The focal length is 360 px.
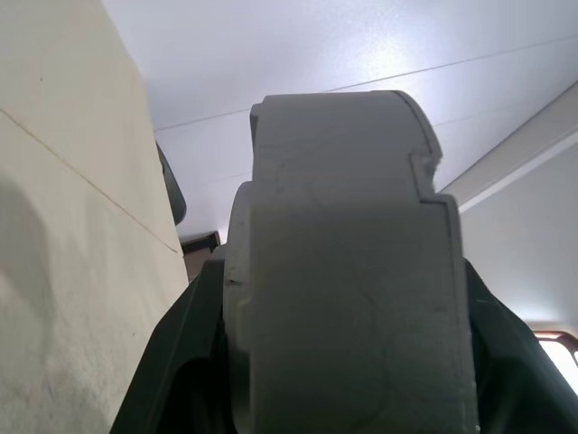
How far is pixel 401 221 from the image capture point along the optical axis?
0.06m

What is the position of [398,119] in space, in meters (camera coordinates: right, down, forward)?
(0.023, -0.021, 0.073)

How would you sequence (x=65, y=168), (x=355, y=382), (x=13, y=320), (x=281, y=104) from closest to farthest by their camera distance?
(x=355, y=382)
(x=281, y=104)
(x=13, y=320)
(x=65, y=168)

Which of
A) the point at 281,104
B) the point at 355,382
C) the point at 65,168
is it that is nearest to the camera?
the point at 355,382

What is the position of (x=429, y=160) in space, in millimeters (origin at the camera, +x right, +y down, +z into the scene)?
(27, -11, 67)

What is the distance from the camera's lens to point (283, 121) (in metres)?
0.07

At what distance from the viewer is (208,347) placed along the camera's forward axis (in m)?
0.06

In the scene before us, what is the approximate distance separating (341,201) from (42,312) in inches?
8.11

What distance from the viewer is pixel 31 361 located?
6.82 inches

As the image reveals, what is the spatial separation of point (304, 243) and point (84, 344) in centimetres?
22.5

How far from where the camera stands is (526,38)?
2.819 feet

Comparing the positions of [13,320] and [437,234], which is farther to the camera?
[13,320]

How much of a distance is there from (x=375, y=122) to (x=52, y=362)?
20.9cm

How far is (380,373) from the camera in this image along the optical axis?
0.184 ft

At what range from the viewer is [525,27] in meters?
0.84

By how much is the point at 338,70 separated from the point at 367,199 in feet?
2.82

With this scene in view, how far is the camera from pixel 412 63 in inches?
33.76

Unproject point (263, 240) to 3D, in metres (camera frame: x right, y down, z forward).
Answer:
(-0.004, 0.004, 0.061)

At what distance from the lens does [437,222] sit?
0.200 ft

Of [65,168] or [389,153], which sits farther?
[65,168]

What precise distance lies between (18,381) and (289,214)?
17.5 cm

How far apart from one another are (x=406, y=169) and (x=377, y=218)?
12 millimetres

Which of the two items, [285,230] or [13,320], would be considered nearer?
[285,230]
